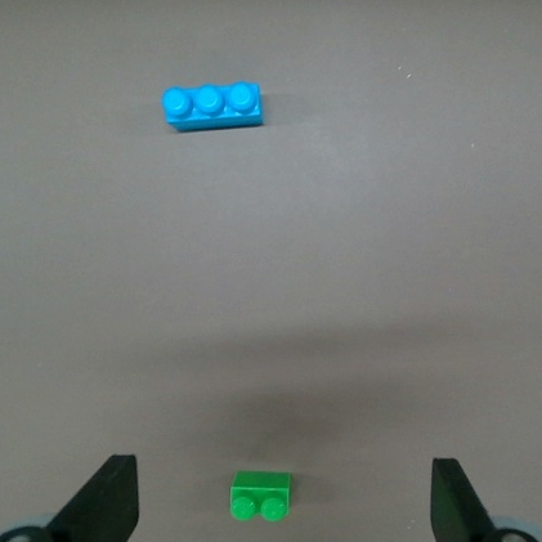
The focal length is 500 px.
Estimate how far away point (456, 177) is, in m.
0.545
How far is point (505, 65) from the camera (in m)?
0.534
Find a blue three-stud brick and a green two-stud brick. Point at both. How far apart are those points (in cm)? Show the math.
Blue three-stud brick: pixel (201, 107), depth ≈ 48.7 cm
Green two-stud brick: pixel (258, 492), depth ≈ 54.3 cm
Offset across the image ≈ 40.4 cm
Depth offset = 54.3 - 48.7 = 5.6 cm
Total distance = √(offset across the image² + depth offset²) = √(40.4² + 5.6²) = 40.8 cm
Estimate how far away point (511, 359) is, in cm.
56.8
